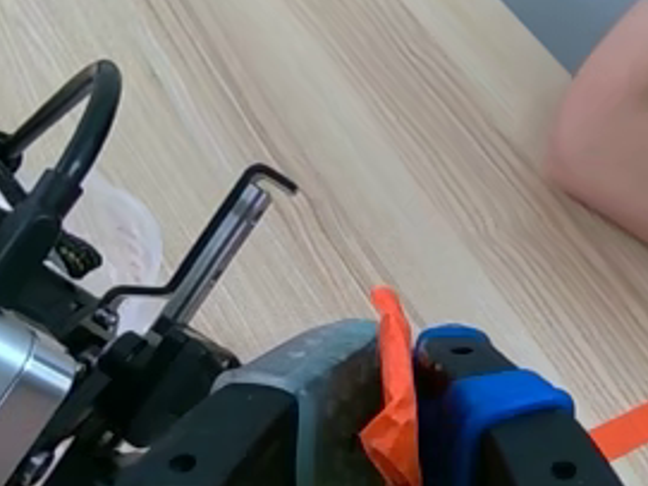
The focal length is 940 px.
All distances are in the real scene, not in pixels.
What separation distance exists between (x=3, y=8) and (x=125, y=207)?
28.7 cm

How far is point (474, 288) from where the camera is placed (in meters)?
0.514

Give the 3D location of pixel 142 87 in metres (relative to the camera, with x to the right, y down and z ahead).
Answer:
(-0.108, -0.094, 0.615)

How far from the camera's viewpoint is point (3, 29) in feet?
2.118

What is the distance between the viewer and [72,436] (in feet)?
0.847

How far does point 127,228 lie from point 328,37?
269mm

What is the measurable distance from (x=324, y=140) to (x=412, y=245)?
3.81 inches

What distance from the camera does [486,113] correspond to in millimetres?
613

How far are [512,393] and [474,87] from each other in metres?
0.548

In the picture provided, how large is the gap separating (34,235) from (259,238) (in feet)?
1.049

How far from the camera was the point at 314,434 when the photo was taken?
0.351 ft

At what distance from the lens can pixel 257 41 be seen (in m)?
0.649

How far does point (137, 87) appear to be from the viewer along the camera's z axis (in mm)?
615

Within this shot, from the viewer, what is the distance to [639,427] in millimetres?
455

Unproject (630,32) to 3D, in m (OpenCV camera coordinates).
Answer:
(0.170, -0.118, 0.514)

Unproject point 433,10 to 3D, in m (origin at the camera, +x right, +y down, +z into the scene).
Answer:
(0.080, -0.164, 0.682)

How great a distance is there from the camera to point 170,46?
0.642m
